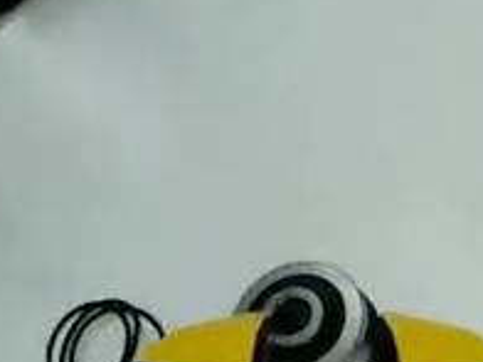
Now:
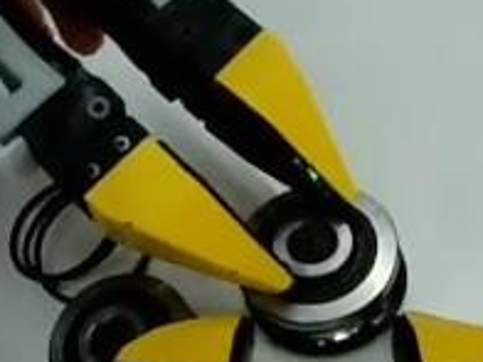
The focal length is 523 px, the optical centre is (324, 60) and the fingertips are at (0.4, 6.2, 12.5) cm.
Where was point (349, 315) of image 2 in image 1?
out of view
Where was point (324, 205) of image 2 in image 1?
[297, 280]
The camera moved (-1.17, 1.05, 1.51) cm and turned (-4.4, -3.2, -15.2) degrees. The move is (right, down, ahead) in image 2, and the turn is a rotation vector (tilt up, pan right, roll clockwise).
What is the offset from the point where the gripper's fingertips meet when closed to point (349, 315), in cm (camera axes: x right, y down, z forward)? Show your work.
Match in image 1: out of view, so can't triangulate
Estimated depth: about 11.1 cm
Right of the camera: about 0.6 cm
Down from the camera: about 5.9 cm
Offset = (right, down, depth) - fingertips = (0.6, 5.9, 11.1) - (0.4, 6.2, 12.5) = (0.2, -0.3, -1.4) cm
Between the fingers? yes
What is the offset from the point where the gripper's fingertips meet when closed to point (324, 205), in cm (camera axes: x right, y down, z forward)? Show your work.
Match in image 1: (297, 280)
Lens distortion: too large to triangulate
Estimated depth: about 13.1 cm
Right of the camera = (x - centre x) * depth / focal length = (324 - 324) * 13.1 / 523 = 0.0 cm
Down from the camera = (y - centre y) * depth / focal length = (205 - 60) * 13.1 / 523 = 3.6 cm
Offset = (right, down, depth) - fingertips = (0.0, 3.6, 13.1) - (0.4, 6.2, 12.5) = (-0.4, -2.6, 0.6) cm
Between the fingers? no
